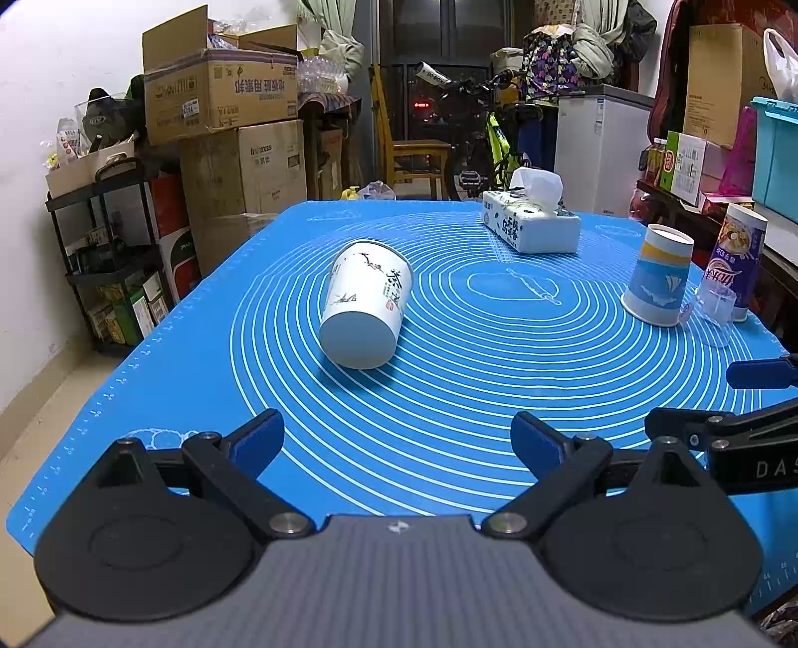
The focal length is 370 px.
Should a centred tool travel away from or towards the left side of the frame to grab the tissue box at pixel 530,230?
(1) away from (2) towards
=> (1) away from
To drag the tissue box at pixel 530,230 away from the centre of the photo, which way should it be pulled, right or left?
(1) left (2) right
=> (2) right
